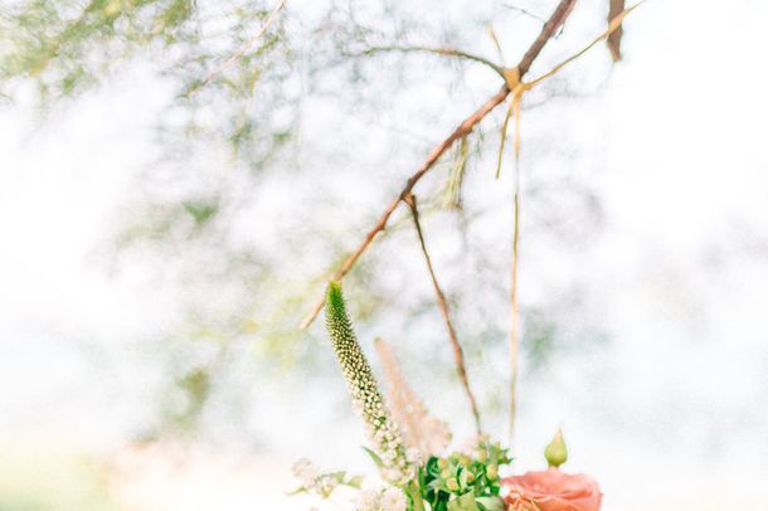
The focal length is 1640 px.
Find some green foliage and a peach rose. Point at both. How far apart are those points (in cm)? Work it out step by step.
Green foliage: pixel (364, 383), depth: about 82.2 cm
Peach rose: pixel (555, 504), depth: about 80.6 cm
Difference in the image plane: about 11.2 cm
Depth difference = 82.2 - 80.6 = 1.6 cm
Total distance = sqrt(difference in the image plane^2 + depth difference^2) = sqrt(11.2^2 + 1.6^2) = 11.3 cm
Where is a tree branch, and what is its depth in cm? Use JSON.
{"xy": [446, 315], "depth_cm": 92.3}
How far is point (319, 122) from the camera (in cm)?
101.7
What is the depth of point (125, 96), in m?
1.001
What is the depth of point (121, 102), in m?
1.003
